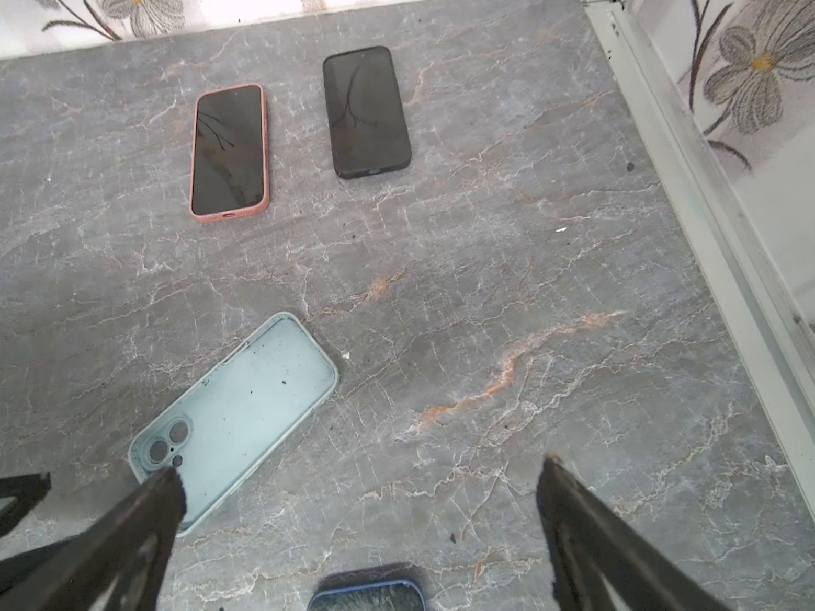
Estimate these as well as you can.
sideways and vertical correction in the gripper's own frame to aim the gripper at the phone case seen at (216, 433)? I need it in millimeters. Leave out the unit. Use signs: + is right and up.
[-101, -123]
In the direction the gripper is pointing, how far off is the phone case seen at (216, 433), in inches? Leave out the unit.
5.0
